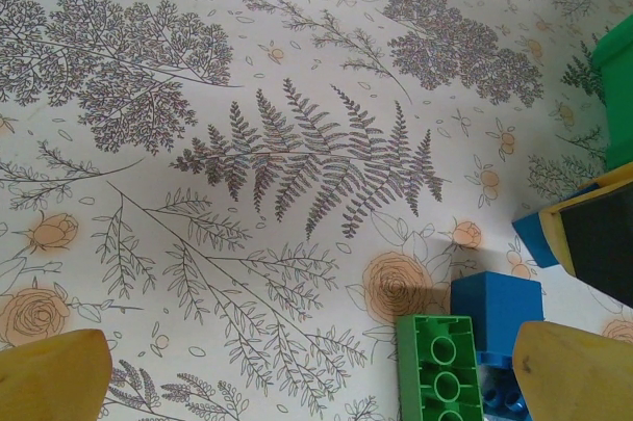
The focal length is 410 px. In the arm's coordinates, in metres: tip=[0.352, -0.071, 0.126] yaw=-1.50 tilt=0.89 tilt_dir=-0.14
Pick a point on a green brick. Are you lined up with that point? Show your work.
Green brick: pixel (446, 385)
Spot straight below the gripper: (255, 360)
Offset right in the picture ≈ 0.088 m
Offset up in the picture ≈ -0.012 m
Picture right, in the arm's axes = (cos(yaw), sin(yaw)) = (cos(-1.50), sin(-1.50)) = (0.071, -0.997)
Picture up, in the arm's axes = (-sin(yaw), cos(yaw)) = (0.997, 0.071)
Move = offset right × picture right + offset up × picture up = 0.088 × (0.071, -0.997) + (-0.012) × (0.997, 0.071) = (-0.006, -0.089) m
Target = tip + move = (0.352, -0.071) + (-0.006, -0.089) = (0.346, -0.160) m
Length of the move = √((-0.006)² + (-0.089)²) = 0.089 m
Lined up (within 0.02 m)? 0.089 ≥ 0.02, so no
